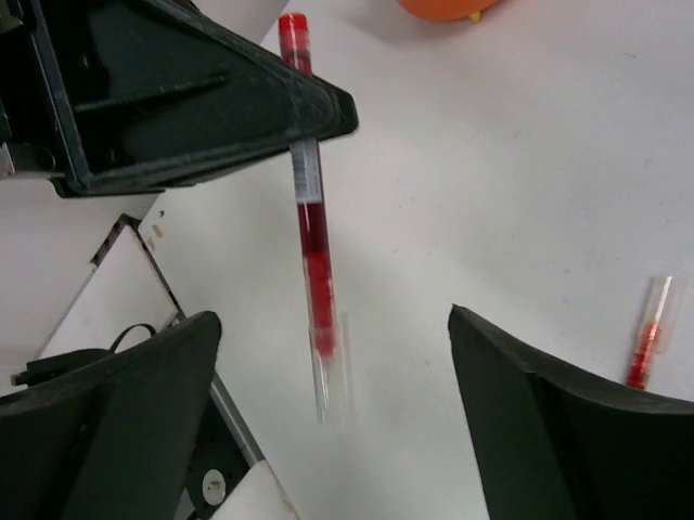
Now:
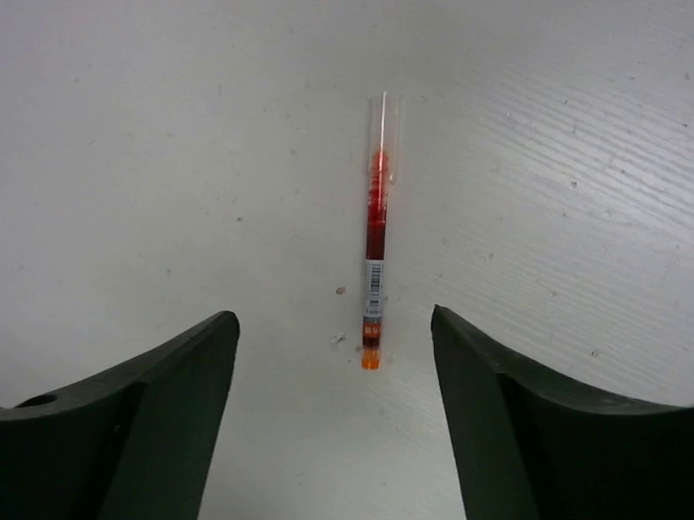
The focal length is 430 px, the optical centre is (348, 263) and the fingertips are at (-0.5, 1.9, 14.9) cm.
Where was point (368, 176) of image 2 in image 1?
[636, 340]
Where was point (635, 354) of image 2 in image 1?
out of view
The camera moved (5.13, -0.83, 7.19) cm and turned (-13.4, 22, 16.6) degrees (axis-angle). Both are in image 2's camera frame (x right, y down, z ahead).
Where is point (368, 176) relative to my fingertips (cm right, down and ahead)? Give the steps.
Same point in image 1: (636, 340)
Lens distortion: too large to triangulate
Depth ≈ 22.3 cm
Right of the camera = (x - centre x) × depth / focal length = (368 - 348) × 22.3 / 430 = 1.0 cm
Down from the camera = (y - centre y) × depth / focal length = (176 - 263) × 22.3 / 430 = -4.5 cm
From the fingertips = (right, down, depth) - fingertips = (1.0, -4.5, 22.3) - (-0.5, 1.9, 14.9) = (1.5, -6.4, 7.4) cm
If I closed now, would that point be between the fingertips? no
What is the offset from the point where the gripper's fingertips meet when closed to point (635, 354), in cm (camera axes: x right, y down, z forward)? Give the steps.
Same point in image 1: out of view, so can't triangulate
Depth ≈ 20.2 cm
Right of the camera ≈ 13.7 cm
Down from the camera ≈ 4.4 cm
From the fingertips = (right, down, depth) - fingertips = (13.7, 4.4, 20.2) - (-0.5, 1.9, 14.9) = (14.2, 2.5, 5.3) cm
If I closed now, would that point be between the fingertips? no
